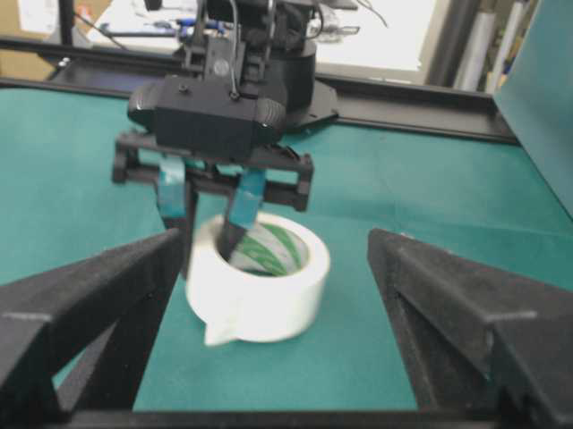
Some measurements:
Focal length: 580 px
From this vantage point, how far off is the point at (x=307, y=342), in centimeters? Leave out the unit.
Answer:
44.6
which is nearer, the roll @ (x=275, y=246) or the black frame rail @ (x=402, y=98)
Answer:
roll
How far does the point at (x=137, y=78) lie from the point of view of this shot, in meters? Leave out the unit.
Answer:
0.848
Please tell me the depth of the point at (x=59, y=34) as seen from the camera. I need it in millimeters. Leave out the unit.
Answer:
899
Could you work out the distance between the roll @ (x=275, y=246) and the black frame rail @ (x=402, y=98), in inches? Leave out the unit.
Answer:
20.8
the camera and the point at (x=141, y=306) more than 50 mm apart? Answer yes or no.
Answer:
Yes
